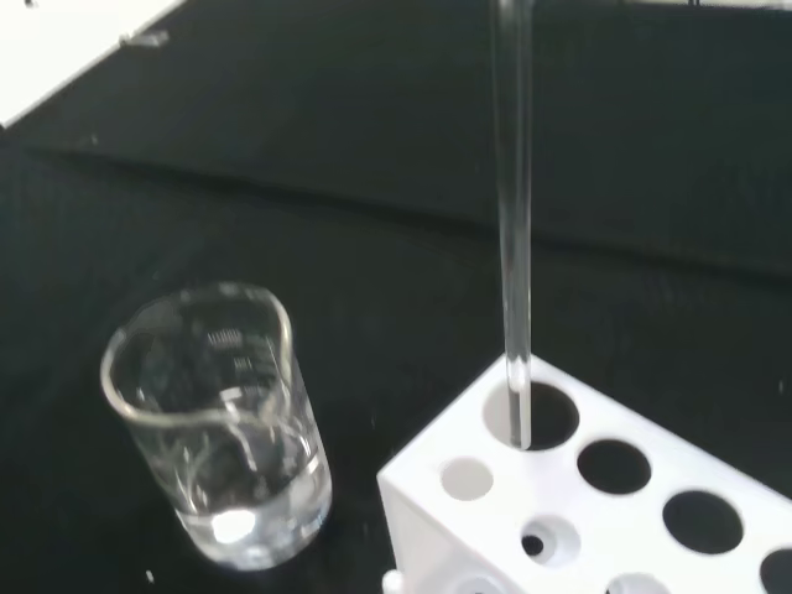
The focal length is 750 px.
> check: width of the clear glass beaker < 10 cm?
Yes
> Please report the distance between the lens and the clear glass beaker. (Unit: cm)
About 31.8 cm
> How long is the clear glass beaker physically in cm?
About 11.7 cm
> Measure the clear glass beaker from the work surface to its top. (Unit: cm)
About 9.9 cm
